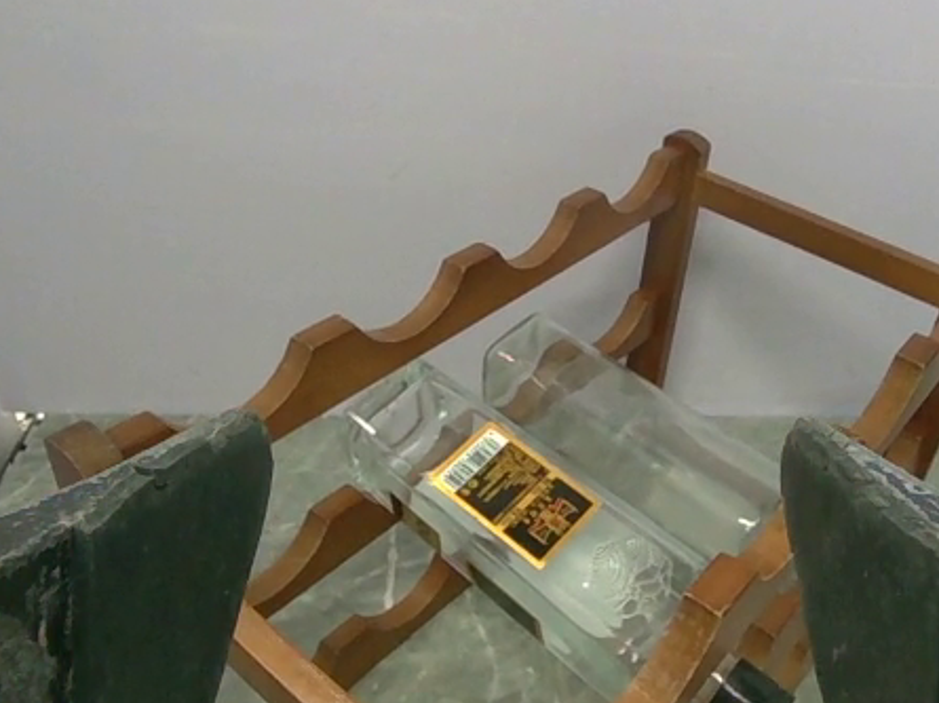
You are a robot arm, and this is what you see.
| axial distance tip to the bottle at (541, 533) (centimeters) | 11.1 |
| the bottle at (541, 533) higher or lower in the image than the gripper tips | lower |
